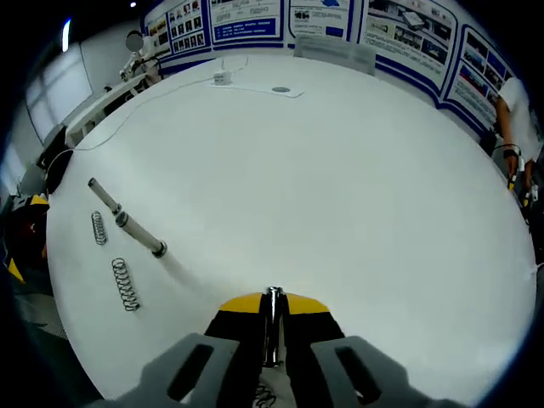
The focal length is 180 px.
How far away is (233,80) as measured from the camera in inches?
15.41

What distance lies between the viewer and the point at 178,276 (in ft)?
0.41

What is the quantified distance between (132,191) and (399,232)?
315 millimetres

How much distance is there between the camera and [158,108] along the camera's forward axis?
1.066 ft

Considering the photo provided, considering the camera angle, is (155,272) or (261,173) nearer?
(155,272)

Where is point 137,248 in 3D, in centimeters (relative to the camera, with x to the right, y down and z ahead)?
(-13.8, 3.9, 13.7)

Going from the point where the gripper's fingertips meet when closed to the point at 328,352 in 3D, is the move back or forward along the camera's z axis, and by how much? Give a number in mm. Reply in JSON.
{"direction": "back", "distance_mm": 74}

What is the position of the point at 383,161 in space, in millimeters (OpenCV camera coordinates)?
(147, -65, 205)

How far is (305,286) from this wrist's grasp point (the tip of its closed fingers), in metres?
0.02

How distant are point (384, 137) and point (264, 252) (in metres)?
0.27

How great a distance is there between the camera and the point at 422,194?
0.581 feet

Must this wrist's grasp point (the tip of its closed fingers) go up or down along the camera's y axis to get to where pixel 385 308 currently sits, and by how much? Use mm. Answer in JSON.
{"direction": "down", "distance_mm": 20}

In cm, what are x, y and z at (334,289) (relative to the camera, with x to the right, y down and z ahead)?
(4.6, 6.1, 12.4)

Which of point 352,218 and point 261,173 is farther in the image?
point 261,173

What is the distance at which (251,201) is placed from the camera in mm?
167

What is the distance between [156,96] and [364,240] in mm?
653

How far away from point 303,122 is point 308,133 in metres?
0.03

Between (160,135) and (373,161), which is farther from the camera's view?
(160,135)

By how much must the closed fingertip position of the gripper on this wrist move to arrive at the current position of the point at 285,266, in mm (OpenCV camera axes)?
(4, -18, 9)

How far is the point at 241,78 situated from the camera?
1.303ft

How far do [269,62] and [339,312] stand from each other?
802mm

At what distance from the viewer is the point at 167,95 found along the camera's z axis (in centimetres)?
37.6

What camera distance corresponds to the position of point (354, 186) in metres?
0.18

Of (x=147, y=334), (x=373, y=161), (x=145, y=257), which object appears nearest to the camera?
(x=147, y=334)

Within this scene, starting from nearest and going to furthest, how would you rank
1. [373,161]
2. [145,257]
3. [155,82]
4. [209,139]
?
1. [145,257]
2. [373,161]
3. [209,139]
4. [155,82]

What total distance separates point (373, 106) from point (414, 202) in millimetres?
278

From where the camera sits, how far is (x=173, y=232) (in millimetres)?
149
